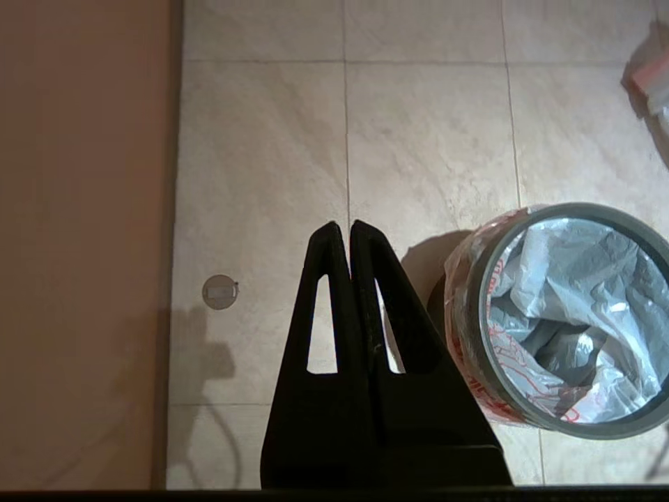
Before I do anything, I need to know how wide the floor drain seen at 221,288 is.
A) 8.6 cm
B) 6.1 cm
B
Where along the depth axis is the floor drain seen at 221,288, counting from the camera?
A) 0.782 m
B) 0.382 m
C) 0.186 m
A
